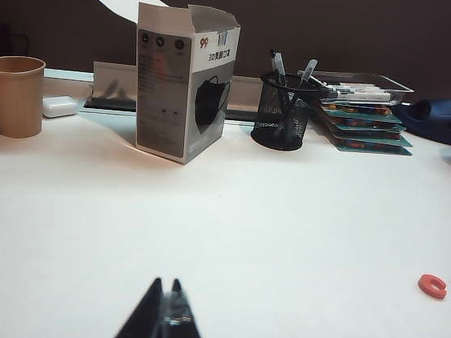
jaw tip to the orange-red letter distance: 345 millimetres.
